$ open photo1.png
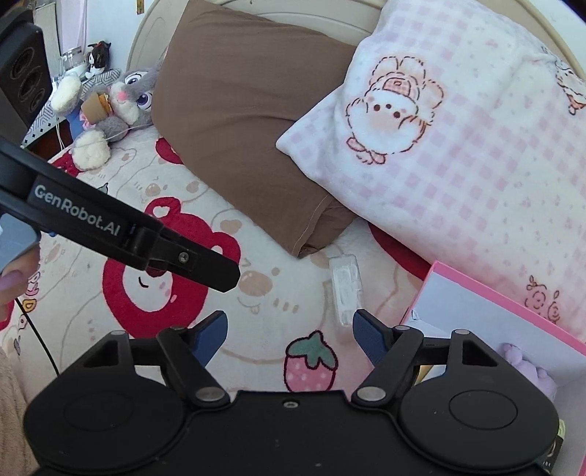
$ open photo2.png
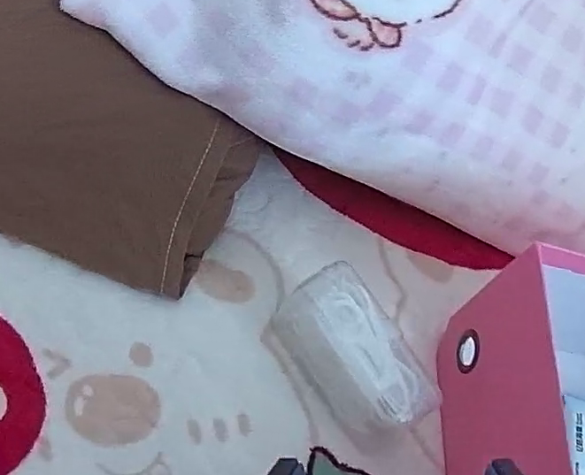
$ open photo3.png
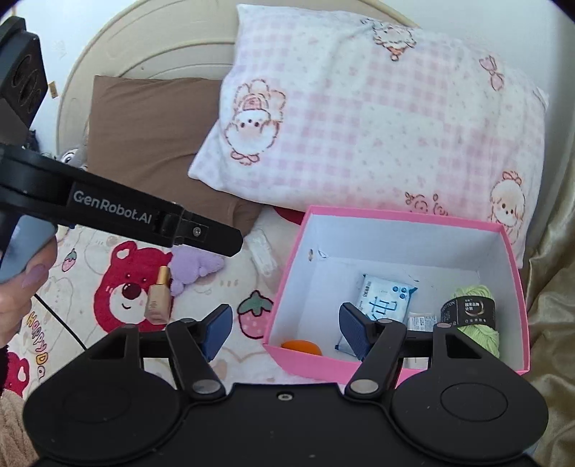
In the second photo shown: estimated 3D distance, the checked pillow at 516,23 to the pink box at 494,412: 8.3 inches.
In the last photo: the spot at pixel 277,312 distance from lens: 11.0 inches.
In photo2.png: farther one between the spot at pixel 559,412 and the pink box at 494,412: The pink box at 494,412.
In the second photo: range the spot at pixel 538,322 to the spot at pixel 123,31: 9.6 inches.
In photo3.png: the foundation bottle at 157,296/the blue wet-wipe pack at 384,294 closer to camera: The blue wet-wipe pack.
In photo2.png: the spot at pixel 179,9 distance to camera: 12.0 inches.
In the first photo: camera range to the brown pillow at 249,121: 15.8 inches.
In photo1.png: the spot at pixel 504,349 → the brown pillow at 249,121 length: 19.3 inches.
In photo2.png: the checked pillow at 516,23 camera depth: 13.2 inches.
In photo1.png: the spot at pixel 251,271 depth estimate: 14.7 inches.
